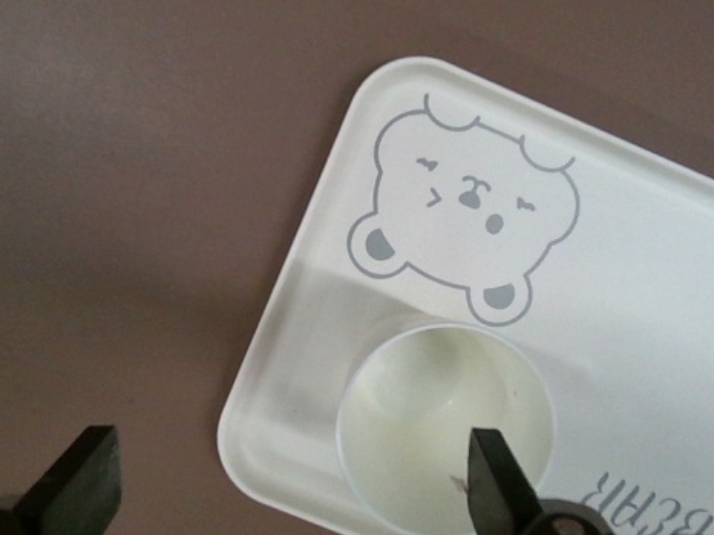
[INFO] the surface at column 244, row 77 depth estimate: 27.6 cm
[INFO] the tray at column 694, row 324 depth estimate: 29.7 cm
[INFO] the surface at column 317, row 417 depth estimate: 28.9 cm
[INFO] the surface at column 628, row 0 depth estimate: 28.4 cm
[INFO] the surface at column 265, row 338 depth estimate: 28.0 cm
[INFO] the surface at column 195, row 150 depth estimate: 27.8 cm
